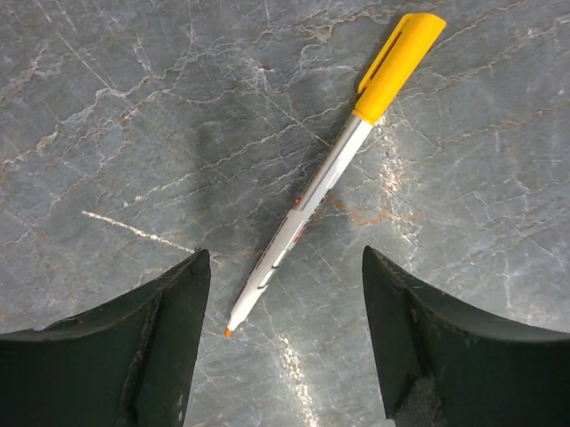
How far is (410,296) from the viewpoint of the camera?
3.73 inches

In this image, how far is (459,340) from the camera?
0.221ft

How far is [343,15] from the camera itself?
5.18 inches

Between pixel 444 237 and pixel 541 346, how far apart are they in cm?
13.0

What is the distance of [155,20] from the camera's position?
0.428 feet

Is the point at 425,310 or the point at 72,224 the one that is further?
the point at 72,224

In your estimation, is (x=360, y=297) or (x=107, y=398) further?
(x=360, y=297)

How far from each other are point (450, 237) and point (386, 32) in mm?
98

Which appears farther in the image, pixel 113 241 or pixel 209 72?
pixel 113 241

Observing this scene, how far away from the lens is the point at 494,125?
14.9 cm

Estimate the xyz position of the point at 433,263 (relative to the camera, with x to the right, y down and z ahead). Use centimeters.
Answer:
(7.2, 2.5, 17.6)

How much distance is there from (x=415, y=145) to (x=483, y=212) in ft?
0.16

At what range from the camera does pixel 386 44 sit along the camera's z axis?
0.13 meters

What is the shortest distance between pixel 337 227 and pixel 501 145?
8.1cm

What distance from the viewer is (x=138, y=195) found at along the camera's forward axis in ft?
0.52

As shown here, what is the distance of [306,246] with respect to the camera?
0.17 metres

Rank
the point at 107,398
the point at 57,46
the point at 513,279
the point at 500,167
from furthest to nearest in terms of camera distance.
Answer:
the point at 513,279 > the point at 500,167 > the point at 57,46 > the point at 107,398

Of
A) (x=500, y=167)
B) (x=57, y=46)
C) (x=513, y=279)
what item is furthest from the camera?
(x=513, y=279)

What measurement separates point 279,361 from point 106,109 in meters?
0.15

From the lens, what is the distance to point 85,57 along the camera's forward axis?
135 mm

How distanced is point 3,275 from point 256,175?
13.7 centimetres

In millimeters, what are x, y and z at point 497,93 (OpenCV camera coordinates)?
(86, -50, 144)

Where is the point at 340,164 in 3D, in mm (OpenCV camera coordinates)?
(21, -21, 147)
